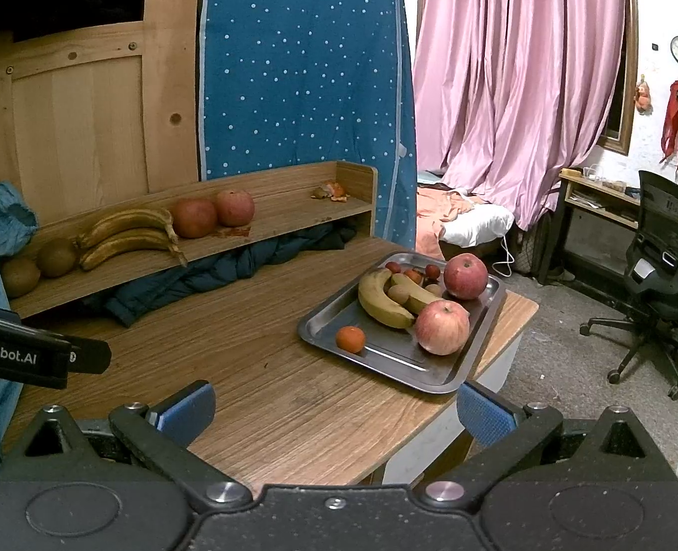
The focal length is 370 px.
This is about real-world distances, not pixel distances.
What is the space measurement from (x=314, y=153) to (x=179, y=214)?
0.321m

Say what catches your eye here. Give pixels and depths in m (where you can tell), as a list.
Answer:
- wooden shelf [281,214]: 0.638 m
- office chair [661,268]
- metal tray [327,322]: 0.471 m

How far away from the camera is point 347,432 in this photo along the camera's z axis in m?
0.316

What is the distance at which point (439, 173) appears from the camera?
100.63 inches

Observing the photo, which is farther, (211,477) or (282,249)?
(282,249)

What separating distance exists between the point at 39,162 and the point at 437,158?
8.489 ft

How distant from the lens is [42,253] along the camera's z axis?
0.389 meters

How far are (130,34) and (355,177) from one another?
49.5cm

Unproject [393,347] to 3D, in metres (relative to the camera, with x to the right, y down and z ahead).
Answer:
(0.064, 0.084, 0.431)

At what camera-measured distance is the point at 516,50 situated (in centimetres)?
201.2

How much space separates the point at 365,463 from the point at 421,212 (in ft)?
5.634

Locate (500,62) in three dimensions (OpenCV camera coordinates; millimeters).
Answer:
(1128, -1505, 2145)

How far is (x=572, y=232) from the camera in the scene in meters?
2.172

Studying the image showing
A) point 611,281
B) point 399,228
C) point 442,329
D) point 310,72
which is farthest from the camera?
point 611,281

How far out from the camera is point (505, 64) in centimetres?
209.8

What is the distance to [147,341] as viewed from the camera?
0.417 m

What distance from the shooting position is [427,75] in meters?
2.538

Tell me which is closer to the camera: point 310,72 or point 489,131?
point 310,72
